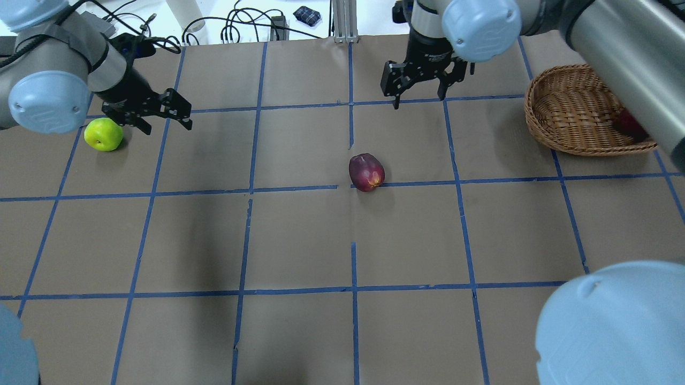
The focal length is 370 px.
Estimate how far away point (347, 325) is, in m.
0.759
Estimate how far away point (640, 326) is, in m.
0.181
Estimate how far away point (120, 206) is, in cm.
90.2
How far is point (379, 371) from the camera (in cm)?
71.5
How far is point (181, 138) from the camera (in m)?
0.962
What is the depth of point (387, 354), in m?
0.727
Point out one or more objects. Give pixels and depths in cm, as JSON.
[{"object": "aluminium frame post", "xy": [344, 22], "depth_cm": 100.0}]
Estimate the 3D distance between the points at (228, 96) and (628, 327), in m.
1.003
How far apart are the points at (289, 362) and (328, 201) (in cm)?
34.9
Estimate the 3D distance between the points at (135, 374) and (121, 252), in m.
0.267
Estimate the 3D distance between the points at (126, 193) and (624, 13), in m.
0.984
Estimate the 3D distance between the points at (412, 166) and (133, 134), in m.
0.728
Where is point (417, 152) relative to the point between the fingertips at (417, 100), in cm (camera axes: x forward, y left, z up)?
18.6, -3.7, -8.1
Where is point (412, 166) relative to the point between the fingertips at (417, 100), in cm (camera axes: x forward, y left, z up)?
17.3, -2.1, -11.5
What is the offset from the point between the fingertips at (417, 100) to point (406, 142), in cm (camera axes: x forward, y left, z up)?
20.3, -1.2, -5.4
